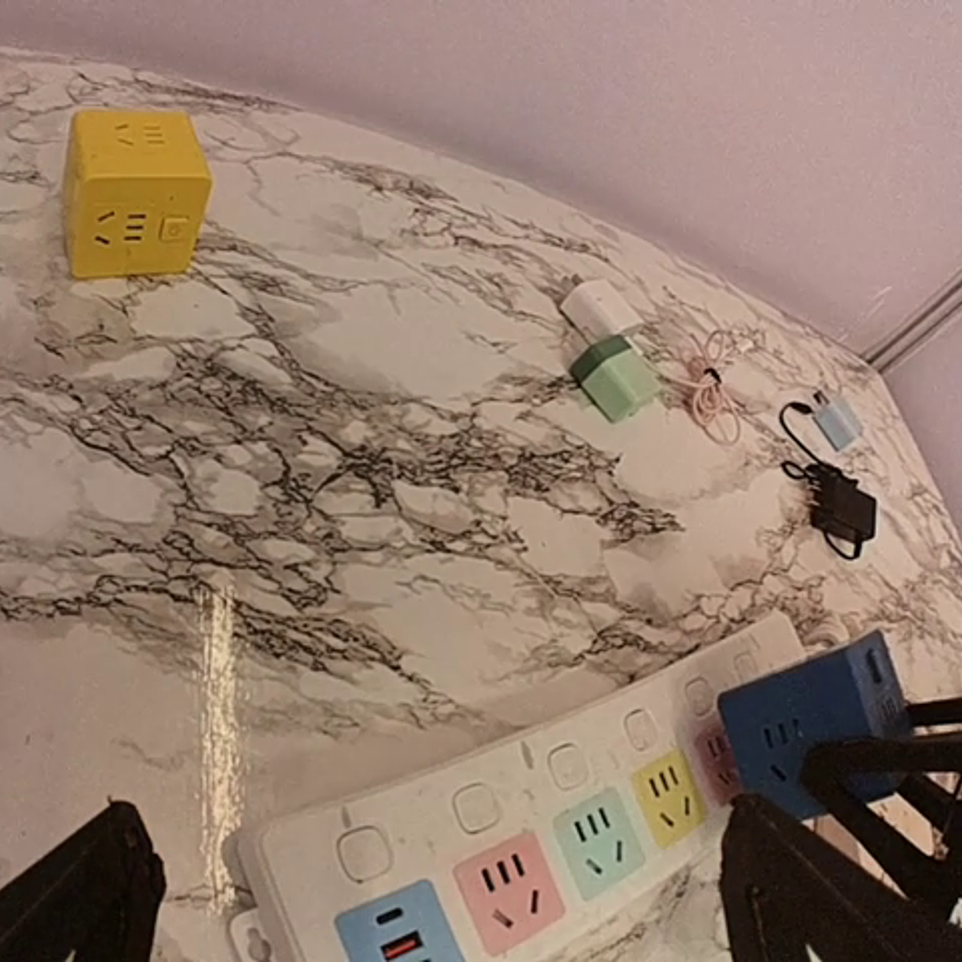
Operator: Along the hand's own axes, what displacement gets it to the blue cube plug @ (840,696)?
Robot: Measured from the fingertips in gripper coordinates, the blue cube plug @ (840,696) lies 14.5 cm right, 6.4 cm down and 9.4 cm forward.
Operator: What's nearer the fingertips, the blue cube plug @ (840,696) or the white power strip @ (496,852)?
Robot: Weighing the blue cube plug @ (840,696) against the white power strip @ (496,852), the one closer to the hand is the white power strip.
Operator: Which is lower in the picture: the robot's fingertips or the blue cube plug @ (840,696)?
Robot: In the picture, the robot's fingertips appear lower than the blue cube plug @ (840,696).
